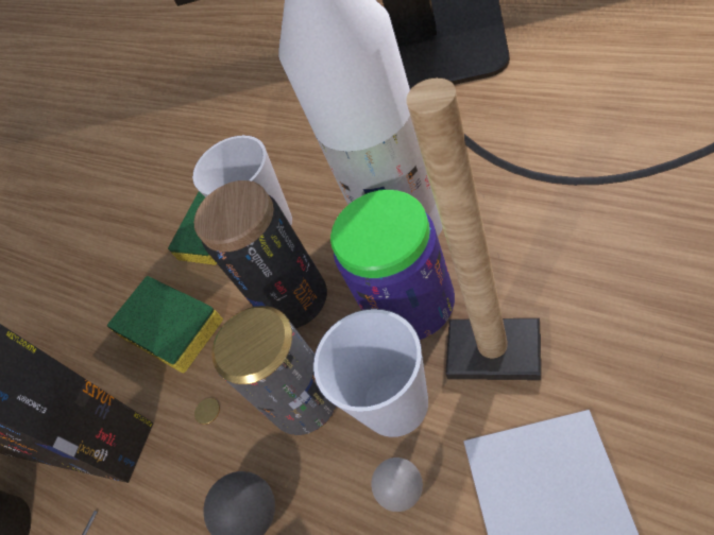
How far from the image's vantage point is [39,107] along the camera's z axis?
99.4 cm

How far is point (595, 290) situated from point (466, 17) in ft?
1.392

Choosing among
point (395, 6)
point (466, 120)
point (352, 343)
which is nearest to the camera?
point (352, 343)

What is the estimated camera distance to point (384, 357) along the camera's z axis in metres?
0.536

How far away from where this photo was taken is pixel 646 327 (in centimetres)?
51.8

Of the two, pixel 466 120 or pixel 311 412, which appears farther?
pixel 466 120

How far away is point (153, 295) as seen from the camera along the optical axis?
2.167 ft

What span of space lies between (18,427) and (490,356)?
36.9cm

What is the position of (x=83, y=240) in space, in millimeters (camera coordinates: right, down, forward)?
(-343, -34, 784)

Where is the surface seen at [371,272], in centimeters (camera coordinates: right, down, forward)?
(1.1, 0.4, 48.1)

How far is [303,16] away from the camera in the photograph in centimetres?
43.1

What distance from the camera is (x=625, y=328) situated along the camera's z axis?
1.714 ft

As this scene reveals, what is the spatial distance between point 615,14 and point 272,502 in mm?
656

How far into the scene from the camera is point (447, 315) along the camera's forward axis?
1.852ft

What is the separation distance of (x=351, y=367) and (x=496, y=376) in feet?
0.399

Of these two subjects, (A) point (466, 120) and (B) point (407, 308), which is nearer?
(B) point (407, 308)

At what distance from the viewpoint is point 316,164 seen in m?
0.740
